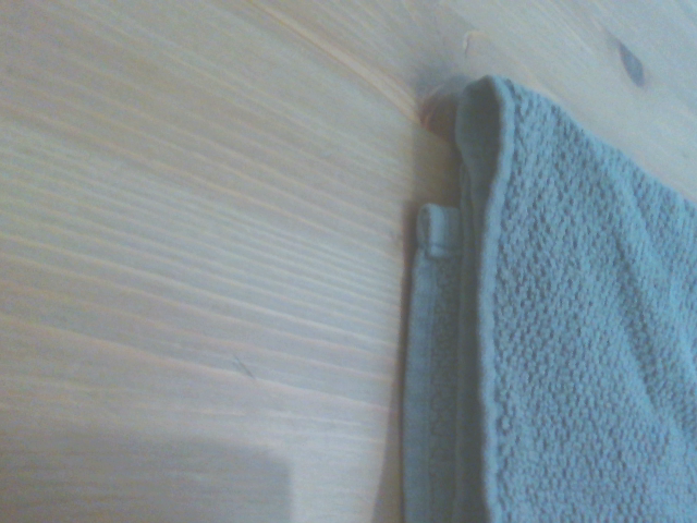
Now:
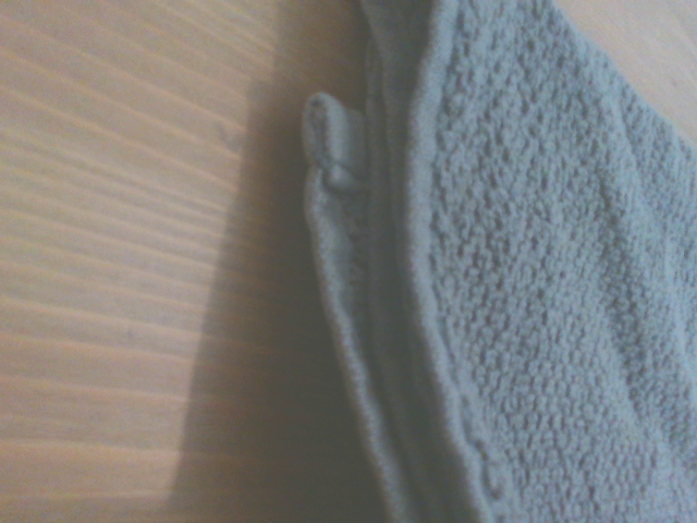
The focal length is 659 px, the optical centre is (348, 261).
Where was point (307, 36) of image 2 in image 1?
[428, 167]
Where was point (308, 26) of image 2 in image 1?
[428, 161]
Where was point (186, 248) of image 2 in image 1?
[371, 292]
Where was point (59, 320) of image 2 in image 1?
[319, 329]
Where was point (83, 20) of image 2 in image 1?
[324, 177]
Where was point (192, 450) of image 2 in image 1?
[377, 403]
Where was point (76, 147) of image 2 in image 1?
[323, 241]
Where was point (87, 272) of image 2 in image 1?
[329, 305]
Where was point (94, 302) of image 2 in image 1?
[332, 320]
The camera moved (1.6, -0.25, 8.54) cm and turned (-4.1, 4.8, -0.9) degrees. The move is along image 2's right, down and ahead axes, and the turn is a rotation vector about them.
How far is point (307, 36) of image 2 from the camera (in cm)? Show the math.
Same point in image 1: (428, 167)
Lens distortion: small
Without the rotation = (428, 167) rotated by (4.1, -4.8, 0.9) degrees = (375, 120)
Parallax in y = 120 - 36 = 84 px
Pixels from centre = 120 - 261 = -141 px
Depth = (focal length * move down - pixels from centre * move ahead) / parallax = (659 * (-0.25) - (-141) * 8.54) / 84 = (-164.75 - (-1204.14)) / 84 = 1039.39 / 84 = 12.4 cm
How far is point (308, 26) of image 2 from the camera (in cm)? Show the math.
Same point in image 1: (428, 161)
Lens distortion: small
Without the rotation = (428, 161) rotated by (4.1, -4.8, 0.9) degrees = (375, 114)
Parallax in y = 114 - 26 = 88 px
Pixels from centre = 114 - 261 = -147 px
Depth = (focal length * move down - pixels from centre * move ahead) / parallax = (659 * (-0.25) - (-147) * 8.54) / 88 = (-164.75 - (-1255.38)) / 88 = 1090.63 / 88 = 12.4 cm
